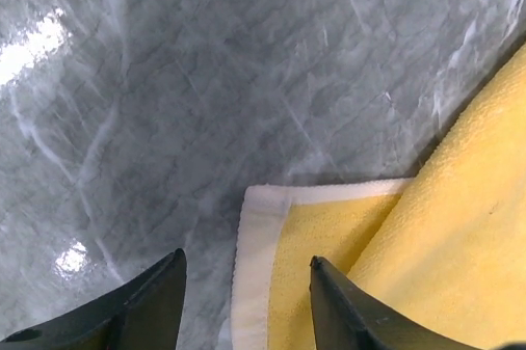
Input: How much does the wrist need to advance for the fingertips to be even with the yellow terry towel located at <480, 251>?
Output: 4.2 cm
